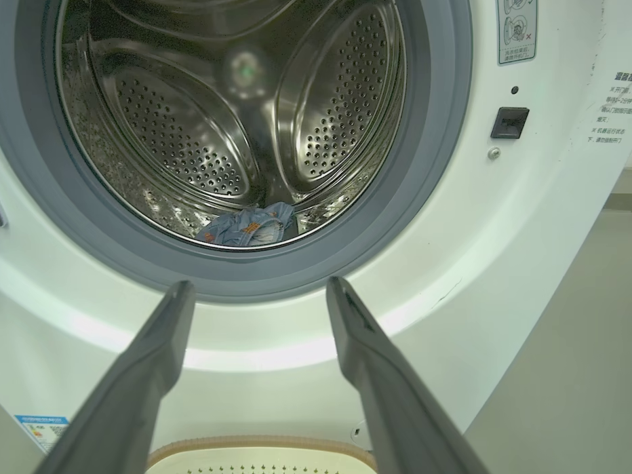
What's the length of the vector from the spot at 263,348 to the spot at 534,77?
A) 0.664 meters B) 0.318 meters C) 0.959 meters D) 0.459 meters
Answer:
B
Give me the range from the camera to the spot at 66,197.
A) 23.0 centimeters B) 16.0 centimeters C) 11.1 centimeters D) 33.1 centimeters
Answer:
A
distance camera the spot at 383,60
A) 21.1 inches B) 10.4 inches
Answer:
A
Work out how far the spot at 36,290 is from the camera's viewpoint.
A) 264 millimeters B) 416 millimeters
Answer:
A
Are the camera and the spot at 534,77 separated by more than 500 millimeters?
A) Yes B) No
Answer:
B
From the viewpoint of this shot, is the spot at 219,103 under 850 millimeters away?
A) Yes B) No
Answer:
A
